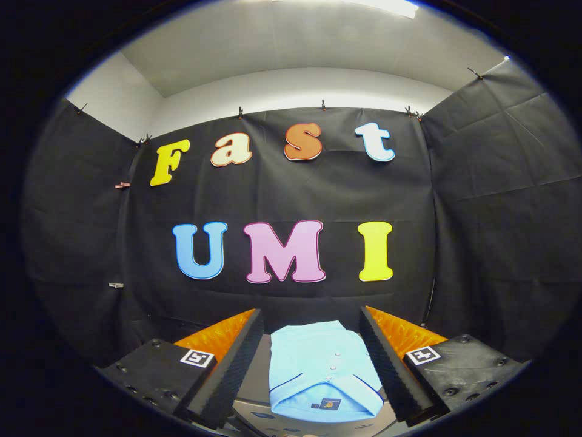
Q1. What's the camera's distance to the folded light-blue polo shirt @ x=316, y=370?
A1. 265 millimetres

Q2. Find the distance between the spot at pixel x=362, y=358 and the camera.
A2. 276 millimetres

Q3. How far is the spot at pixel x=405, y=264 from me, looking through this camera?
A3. 748 millimetres

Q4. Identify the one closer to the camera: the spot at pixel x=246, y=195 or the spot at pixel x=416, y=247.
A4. The spot at pixel x=416, y=247

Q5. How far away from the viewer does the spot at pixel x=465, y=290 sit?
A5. 529 millimetres

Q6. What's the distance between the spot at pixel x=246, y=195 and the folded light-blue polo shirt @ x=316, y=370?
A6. 841 millimetres

